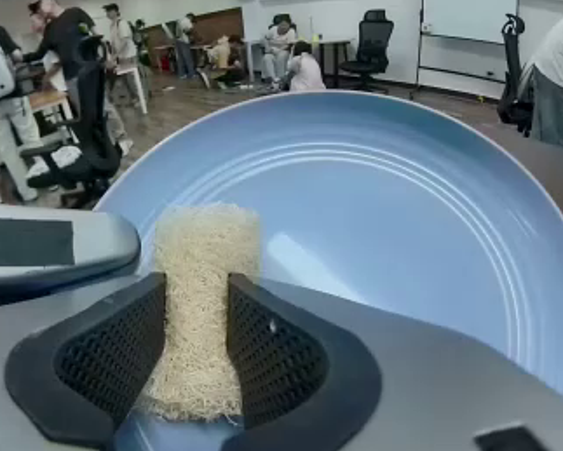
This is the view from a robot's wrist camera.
Query: Estimate the camera's range to the surface at (x=429, y=20).
Result: Depth: 2.58 metres.
Query: Is the surface at (x=136, y=87) set back farther from the camera than the surface at (x=337, y=58)?
Result: No
Query: From the camera, how far is the surface at (x=178, y=4)?
Result: Roughly 4.37 metres from the viewpoint.
Query: Between the surface at (x=377, y=60) and the surface at (x=178, y=80), how much farther out is the latter?
Result: Something like 1.62 metres.
